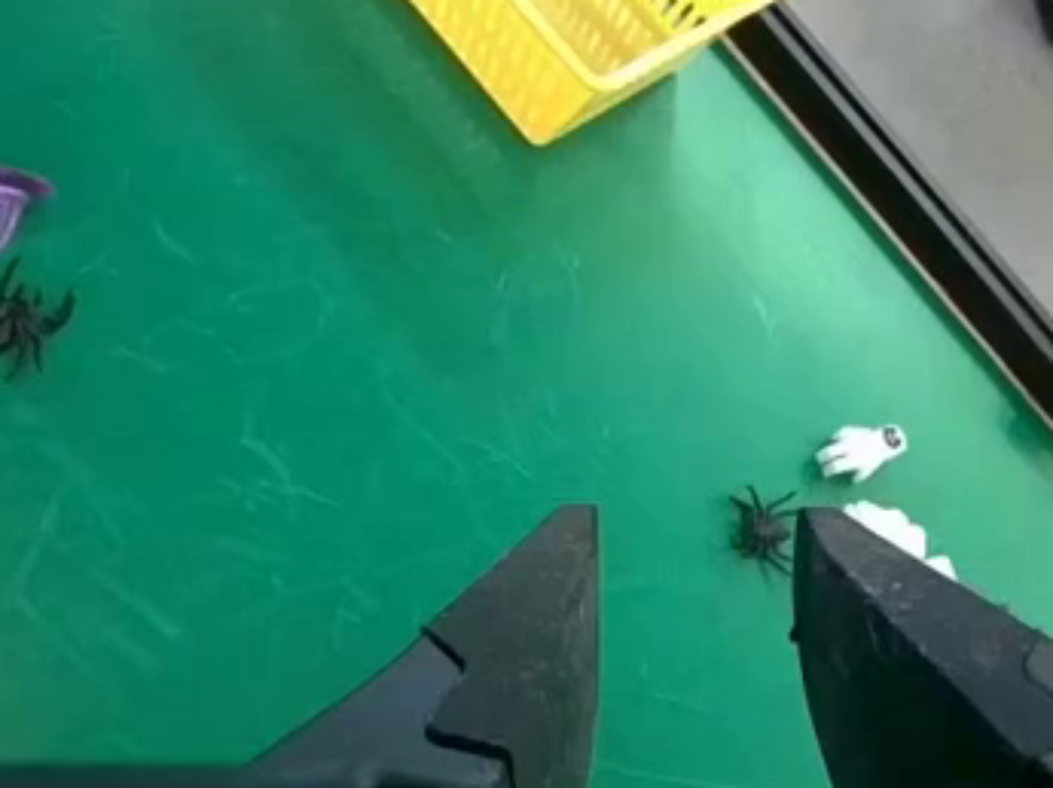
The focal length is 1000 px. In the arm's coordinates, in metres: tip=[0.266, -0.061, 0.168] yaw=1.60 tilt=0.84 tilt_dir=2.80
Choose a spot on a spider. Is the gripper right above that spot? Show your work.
Spider: pixel (10, 325)
Going straight down, the gripper lands at: (410, 713)
Error right in the picture ≈ -0.114 m
Error up in the picture ≈ 0.091 m
Picture right, in the arm's axes = (cos(yaw), sin(yaw)) = (cos(1.60), sin(1.60)) = (-0.029, 1.000)
Picture up, in the arm's axes = (-sin(yaw), cos(yaw)) = (-1.000, -0.029)
Move = error right · picture right + error up · picture up = -0.114 · (-0.029, 1.000) + 0.091 · (-1.000, -0.029) = (-0.088, -0.117) m
Goal = tip + move = (0.266, -0.061) + (-0.088, -0.117) = (0.178, -0.178) m
Distance to move = √((-0.088)² + (-0.117)²) = 0.146 m
Lined up (within 0.02 m)? 0.146 ≥ 0.02, so no
